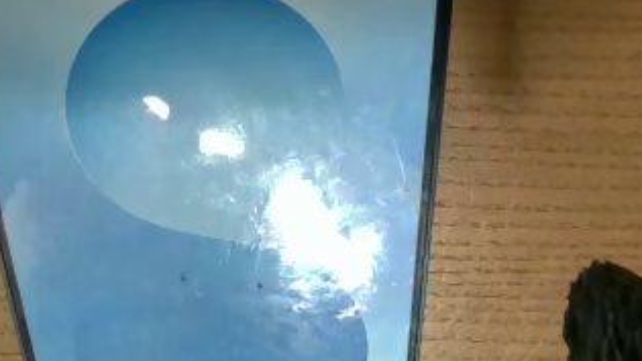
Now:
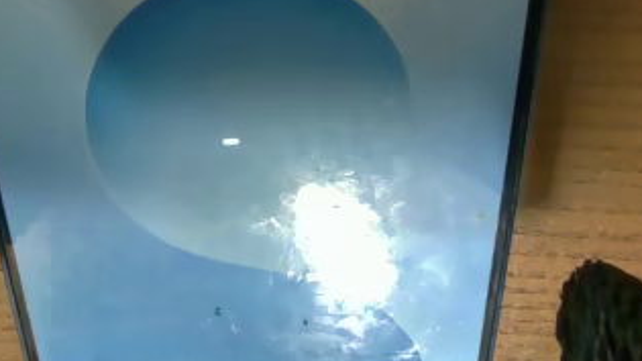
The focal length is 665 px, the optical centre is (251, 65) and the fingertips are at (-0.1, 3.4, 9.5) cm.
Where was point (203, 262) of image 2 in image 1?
[169, 234]
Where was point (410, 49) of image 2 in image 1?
[339, 49]
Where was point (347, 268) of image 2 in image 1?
[294, 237]
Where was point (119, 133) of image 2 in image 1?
[95, 121]
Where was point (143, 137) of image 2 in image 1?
[116, 125]
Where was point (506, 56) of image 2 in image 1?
[420, 53]
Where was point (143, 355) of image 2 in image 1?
[119, 318]
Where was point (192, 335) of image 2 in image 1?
[161, 299]
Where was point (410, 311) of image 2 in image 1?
[350, 274]
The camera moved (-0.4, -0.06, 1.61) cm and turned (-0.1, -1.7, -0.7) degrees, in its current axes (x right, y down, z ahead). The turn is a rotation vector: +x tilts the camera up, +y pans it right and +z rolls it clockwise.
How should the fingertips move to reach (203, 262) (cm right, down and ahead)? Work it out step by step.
In image 1: (169, 234)
Lens distortion: small
With the camera's turn undone = (169, 234) rotated by (0.1, 1.7, 0.7) degrees = (187, 231)
Disparity in y = 231 - 262 = -31 px
Pixels from centre = 231 - 65 = 166 px
Depth = (focal length * move down - pixels from centre * move ahead) / disparity = (665 * (-0.06) - 166 * 1.61) / (-31) = (-39.9 - 267.26) / (-31) = -307.16 / (-31) = 9.9 cm
Right of the camera = (x - centre x) * depth / focal length = (203 - 251) * 9.9 / 665 = -0.7 cm
Down from the camera = (y - centre y) * depth / focal length = (262 - 65) * 9.9 / 665 = 2.9 cm
Offset = (right, down, depth) - fingertips = (-0.7, 2.9, 9.9) - (-0.1, 3.4, 9.5) = (-0.6, -0.5, 0.4) cm
Between the fingers? maybe
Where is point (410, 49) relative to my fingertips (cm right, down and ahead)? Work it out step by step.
In image 1: (339, 49)
Lens distortion: small
With the camera's turn undone = (339, 49) rotated by (0.1, 1.7, 0.7) degrees = (359, 49)
Disparity in x = 359 - 410 = -51 px
Pixels from centre = 359 - 251 = 108 px
Depth = (focal length * move right - pixels from centre * move ahead) / disparity = (665 * (-0.4) - 108 * 1.61) / (-51) = (-266 - 173.88) / (-51) = -439.88 / (-51) = 8.6 cm
Right of the camera = (x - centre x) * depth / focal length = (410 - 251) * 8.6 / 665 = 2.1 cm
Down from the camera = (y - centre y) * depth / focal length = (49 - 65) * 8.6 / 665 = -0.2 cm
Offset = (right, down, depth) - fingertips = (2.1, -0.2, 8.6) - (-0.1, 3.4, 9.5) = (2.2, -3.6, -0.9) cm
Between the fingers? no
